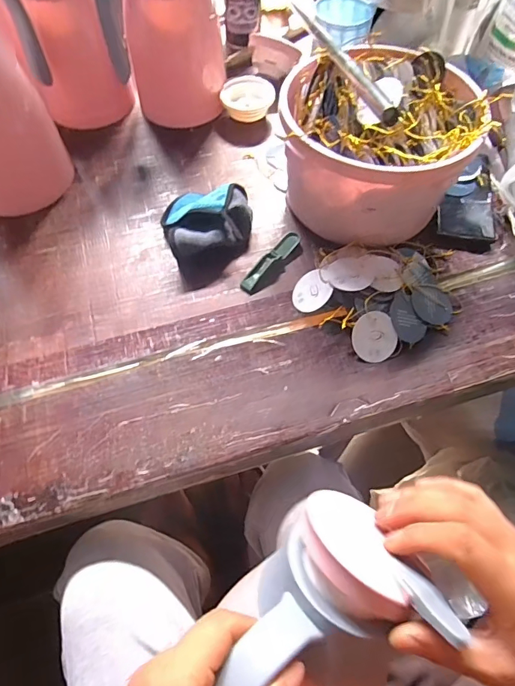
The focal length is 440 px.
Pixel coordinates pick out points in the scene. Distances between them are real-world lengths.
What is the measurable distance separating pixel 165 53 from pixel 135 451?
1.758 feet

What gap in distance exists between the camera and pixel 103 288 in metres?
0.522

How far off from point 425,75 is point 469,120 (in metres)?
0.072

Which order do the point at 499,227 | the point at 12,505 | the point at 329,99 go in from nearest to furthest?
1. the point at 12,505
2. the point at 329,99
3. the point at 499,227

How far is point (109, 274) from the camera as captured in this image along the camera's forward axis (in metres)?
0.533

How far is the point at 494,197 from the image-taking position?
23.00 inches

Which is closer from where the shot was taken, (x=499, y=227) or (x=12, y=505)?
(x=12, y=505)

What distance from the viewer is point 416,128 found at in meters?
0.473

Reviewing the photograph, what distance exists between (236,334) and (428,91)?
341 millimetres

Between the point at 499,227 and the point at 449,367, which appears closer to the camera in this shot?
the point at 449,367

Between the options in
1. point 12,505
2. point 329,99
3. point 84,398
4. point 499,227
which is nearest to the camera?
point 12,505

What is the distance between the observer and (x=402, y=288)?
19.26 inches

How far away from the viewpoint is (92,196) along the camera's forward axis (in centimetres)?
60.3

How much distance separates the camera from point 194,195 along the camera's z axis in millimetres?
572

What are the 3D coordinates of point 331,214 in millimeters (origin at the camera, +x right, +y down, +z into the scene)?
(84, -146, 499)

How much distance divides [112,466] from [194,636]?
223 mm

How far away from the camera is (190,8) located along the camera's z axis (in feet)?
1.881

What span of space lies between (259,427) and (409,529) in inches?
7.93

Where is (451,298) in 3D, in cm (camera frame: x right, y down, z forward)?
(22.4, -5.1, 50.8)

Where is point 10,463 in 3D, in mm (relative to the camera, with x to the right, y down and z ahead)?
(-237, 116, 421)

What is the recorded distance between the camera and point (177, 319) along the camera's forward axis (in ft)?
1.638

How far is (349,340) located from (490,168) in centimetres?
36.5

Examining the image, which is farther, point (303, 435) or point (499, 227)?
point (499, 227)
